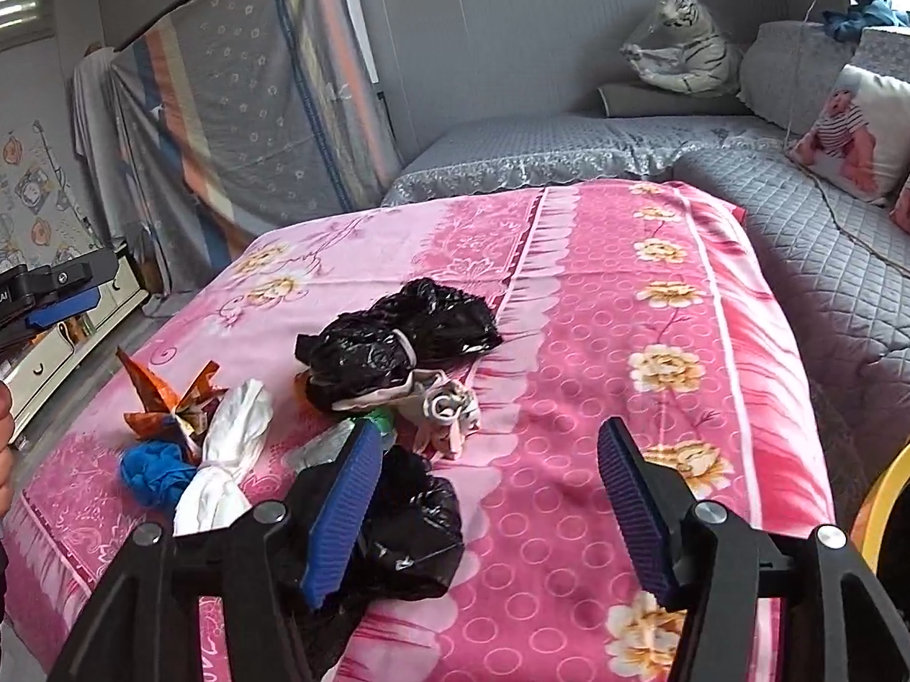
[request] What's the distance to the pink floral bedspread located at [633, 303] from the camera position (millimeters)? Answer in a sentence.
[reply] The distance between the lens and the pink floral bedspread located at [633, 303] is 334 mm.
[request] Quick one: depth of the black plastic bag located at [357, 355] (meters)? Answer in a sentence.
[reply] The black plastic bag located at [357, 355] sits 0.265 m from the camera.
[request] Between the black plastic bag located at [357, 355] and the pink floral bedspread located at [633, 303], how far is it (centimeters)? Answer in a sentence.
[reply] Taking depth into account, the pink floral bedspread located at [633, 303] and the black plastic bag located at [357, 355] are 20.9 cm apart.
